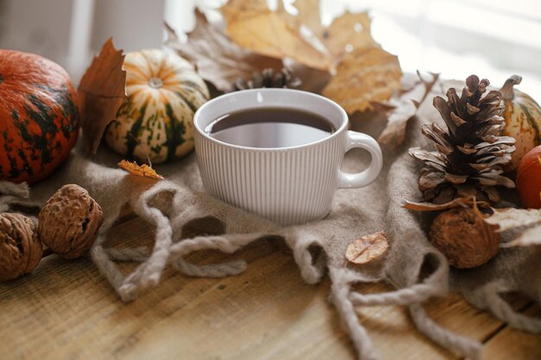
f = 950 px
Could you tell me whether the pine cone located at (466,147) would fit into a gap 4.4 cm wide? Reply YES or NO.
NO
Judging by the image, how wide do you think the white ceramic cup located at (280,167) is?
About 8.2 cm
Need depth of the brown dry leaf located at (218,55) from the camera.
About 74.7 cm
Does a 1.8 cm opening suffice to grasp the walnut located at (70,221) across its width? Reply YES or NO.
NO
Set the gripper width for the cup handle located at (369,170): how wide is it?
About 2.6 cm
